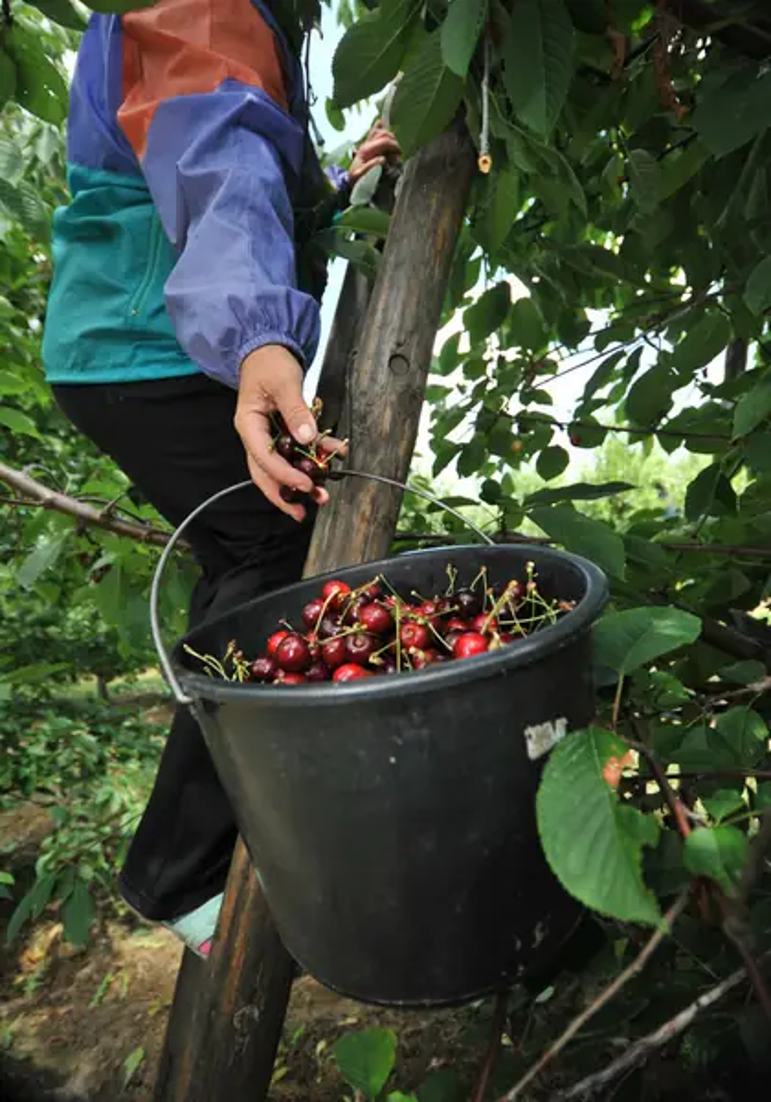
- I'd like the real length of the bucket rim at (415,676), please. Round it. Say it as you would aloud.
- twenty-eight centimetres
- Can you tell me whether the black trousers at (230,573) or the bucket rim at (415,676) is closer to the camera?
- the bucket rim
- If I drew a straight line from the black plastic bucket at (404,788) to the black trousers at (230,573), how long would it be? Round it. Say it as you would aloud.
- sixty-three centimetres
